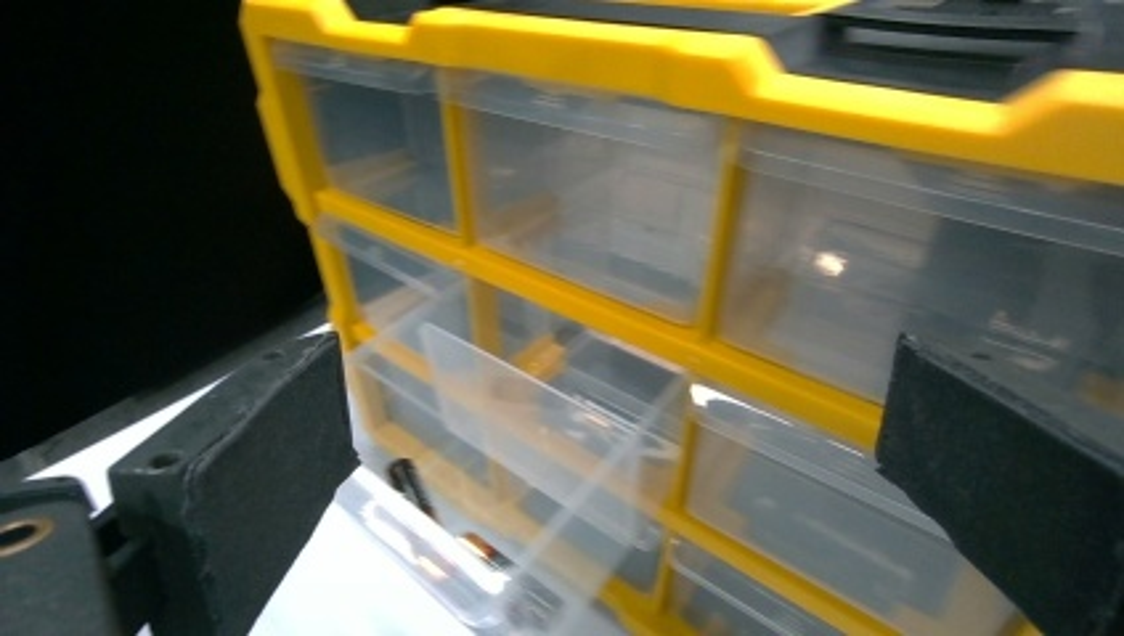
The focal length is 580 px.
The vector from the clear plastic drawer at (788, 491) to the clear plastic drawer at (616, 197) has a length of 13 cm.
